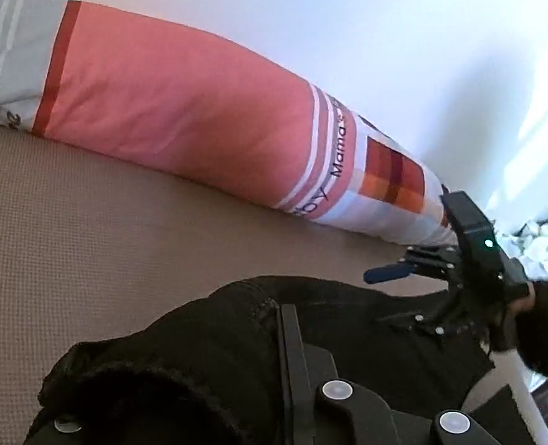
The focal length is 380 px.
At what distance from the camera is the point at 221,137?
0.386 meters

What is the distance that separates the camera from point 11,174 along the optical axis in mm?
266

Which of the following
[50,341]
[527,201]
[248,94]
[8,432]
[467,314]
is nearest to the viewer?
[8,432]

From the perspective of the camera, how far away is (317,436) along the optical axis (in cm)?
7.0

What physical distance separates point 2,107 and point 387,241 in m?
0.619

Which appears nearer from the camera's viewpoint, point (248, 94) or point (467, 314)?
point (467, 314)

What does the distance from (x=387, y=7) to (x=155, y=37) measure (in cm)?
29.8

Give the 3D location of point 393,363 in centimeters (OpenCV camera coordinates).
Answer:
(7.9, 9.2, 23.2)

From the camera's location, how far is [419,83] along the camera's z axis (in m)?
0.549

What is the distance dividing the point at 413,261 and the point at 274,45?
0.970 ft

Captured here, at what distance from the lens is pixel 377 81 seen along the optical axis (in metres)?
0.512

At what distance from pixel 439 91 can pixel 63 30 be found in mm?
562

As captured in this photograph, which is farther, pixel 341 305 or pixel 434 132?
pixel 434 132

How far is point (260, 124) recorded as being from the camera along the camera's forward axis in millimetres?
400

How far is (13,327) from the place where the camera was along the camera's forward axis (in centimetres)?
19.6

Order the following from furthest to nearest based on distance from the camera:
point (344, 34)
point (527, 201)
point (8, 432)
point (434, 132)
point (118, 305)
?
point (527, 201) > point (434, 132) > point (344, 34) > point (118, 305) > point (8, 432)

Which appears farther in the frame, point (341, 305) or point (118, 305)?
point (118, 305)

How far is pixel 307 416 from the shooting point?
7.5cm

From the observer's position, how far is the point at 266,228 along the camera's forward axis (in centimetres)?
46.4

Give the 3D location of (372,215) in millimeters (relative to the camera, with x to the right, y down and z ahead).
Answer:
(144, -11, 550)

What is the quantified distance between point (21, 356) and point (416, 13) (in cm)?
57.5

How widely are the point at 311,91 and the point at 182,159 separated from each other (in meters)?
0.179

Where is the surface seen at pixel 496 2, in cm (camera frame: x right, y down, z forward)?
(37.0, -35.6, 47.6)
